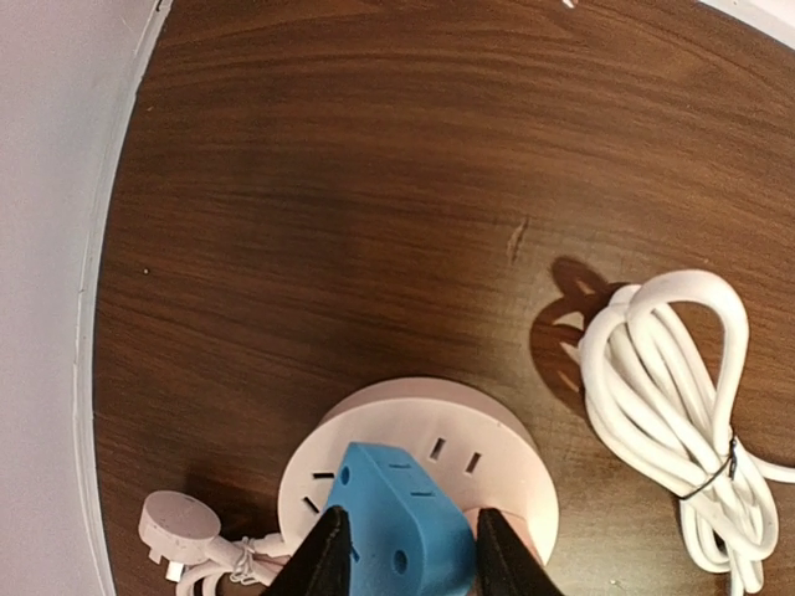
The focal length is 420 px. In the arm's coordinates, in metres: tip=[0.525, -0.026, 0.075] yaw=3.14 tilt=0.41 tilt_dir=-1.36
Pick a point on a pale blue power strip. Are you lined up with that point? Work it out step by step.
Pale blue power strip: pixel (413, 534)
Going straight down, the gripper lands at: (412, 527)
Offset right in the picture ≈ 0.001 m
Offset up in the picture ≈ 0.003 m
Picture right, in the arm's axes = (cos(yaw), sin(yaw)) = (cos(3.14), sin(3.14)) = (-1.000, 0.002)
Picture up, in the arm's axes = (-sin(yaw), cos(yaw)) = (-0.002, -1.000)
Move = offset right * picture right + offset up * picture up = 0.001 * (-1.000, 0.002) + 0.003 * (-0.002, -1.000) = (-0.001, -0.003) m
Goal = tip + move = (0.525, -0.026) + (-0.001, -0.003) = (0.524, -0.029) m
Length of the move = sqrt((-0.001)^2 + (-0.003)^2) = 0.003 m
Lined up (within 0.02 m)? 0.003 < 0.02, so yes
